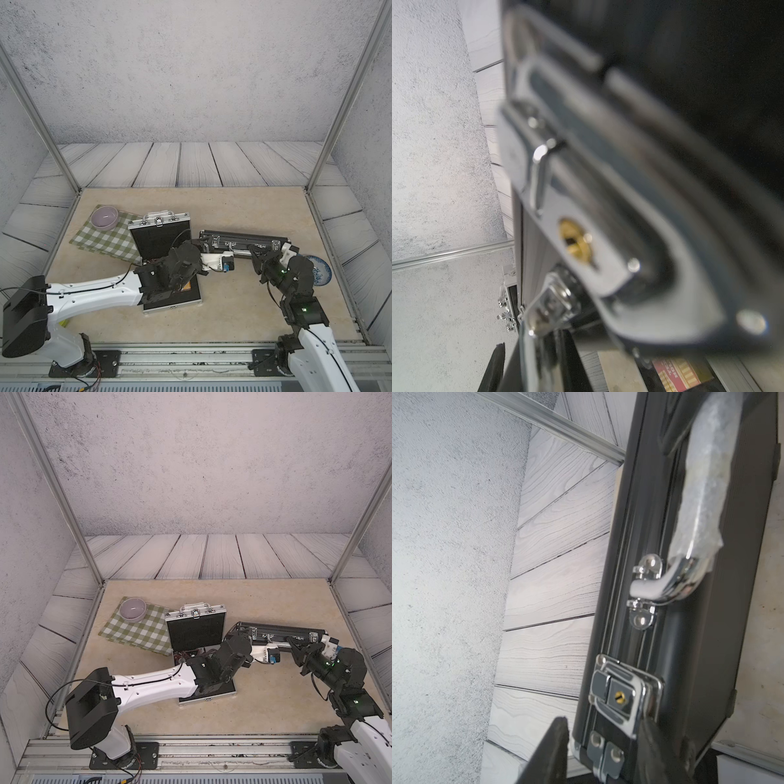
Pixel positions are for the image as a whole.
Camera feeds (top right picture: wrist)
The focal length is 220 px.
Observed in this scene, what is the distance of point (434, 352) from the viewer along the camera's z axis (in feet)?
2.10

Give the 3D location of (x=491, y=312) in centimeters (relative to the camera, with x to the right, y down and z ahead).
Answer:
(-36.7, 41.6, 76.1)

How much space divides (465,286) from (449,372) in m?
0.27

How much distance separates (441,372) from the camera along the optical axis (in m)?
0.61

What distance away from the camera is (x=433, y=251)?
785mm

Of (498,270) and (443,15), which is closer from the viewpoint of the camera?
(443,15)

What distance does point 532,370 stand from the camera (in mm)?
63

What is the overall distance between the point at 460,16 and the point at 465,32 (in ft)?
0.08

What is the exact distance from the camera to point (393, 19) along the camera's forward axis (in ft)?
1.13

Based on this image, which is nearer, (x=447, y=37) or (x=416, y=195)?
(x=447, y=37)

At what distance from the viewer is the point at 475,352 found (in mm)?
672

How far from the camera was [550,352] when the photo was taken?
0.234 ft

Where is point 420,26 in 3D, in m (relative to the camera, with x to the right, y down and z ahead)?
(-0.309, -0.292, 0.369)

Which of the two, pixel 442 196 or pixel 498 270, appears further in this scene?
pixel 498 270

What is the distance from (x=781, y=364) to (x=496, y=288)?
827 mm

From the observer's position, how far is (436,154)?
1.753 feet

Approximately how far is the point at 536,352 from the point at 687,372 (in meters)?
0.28
